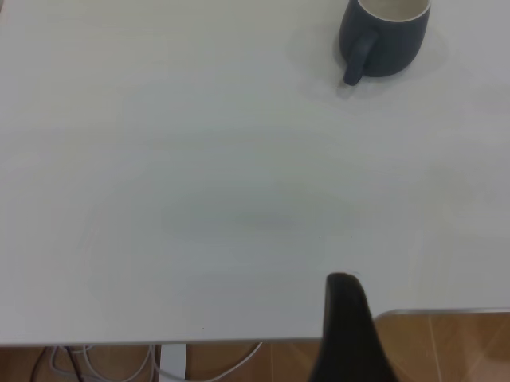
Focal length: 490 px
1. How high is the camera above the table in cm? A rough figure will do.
The camera is at 47cm.
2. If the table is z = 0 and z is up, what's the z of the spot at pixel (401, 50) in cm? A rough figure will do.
Its height is 5cm.
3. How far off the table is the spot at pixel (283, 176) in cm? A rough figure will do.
It's 0cm up.
